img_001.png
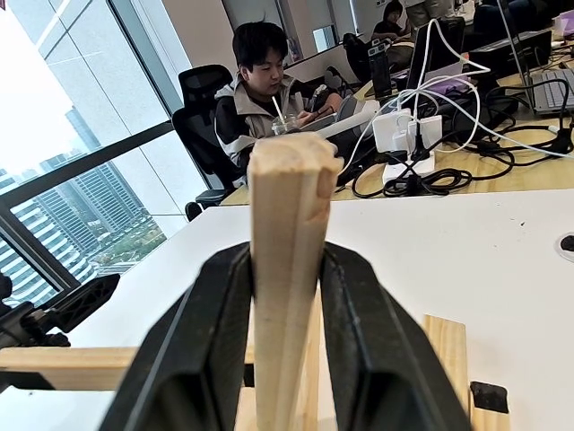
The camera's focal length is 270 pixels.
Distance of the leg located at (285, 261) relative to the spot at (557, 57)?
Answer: 131.5 cm
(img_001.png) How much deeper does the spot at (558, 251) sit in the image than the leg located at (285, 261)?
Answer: 20.5 cm
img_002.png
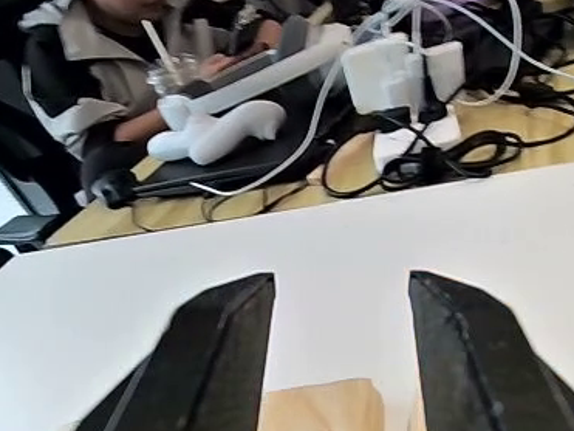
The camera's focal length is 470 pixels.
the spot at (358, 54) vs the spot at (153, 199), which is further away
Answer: The spot at (153, 199)
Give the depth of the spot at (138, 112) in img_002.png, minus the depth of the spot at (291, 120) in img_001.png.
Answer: 23.3 cm
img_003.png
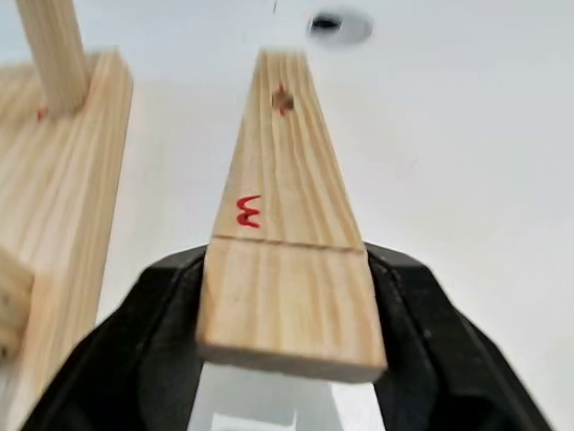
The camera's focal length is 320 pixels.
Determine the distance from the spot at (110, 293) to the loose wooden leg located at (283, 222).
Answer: 11.5 cm
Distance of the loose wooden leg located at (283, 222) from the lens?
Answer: 9.6 cm
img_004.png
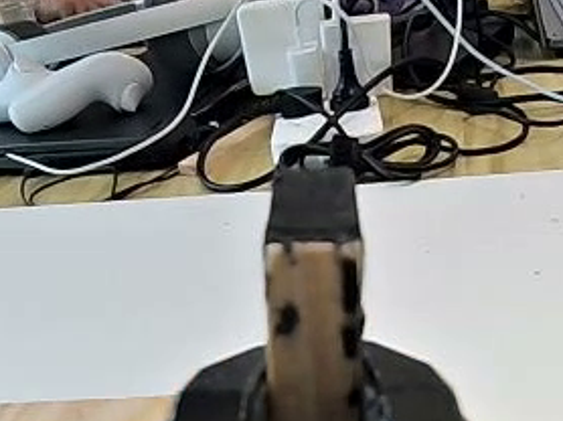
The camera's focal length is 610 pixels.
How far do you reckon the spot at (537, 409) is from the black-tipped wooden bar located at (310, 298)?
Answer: 19.1 cm
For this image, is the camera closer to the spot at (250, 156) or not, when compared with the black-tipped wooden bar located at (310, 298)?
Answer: No
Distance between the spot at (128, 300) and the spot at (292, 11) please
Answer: 32.6 cm
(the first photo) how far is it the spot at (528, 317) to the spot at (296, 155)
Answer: 29.4 cm
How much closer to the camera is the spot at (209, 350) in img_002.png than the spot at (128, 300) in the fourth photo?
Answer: 28.3 cm
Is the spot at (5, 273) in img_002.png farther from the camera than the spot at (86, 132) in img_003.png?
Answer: Yes
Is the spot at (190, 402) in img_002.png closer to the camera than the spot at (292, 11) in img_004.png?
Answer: Yes
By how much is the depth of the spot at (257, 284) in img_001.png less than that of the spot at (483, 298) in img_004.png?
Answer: 20.8 cm
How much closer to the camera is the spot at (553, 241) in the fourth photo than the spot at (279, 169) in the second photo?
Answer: 22.1 cm
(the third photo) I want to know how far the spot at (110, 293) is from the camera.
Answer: 15.9 cm
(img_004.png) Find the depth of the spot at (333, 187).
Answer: 9.3 cm
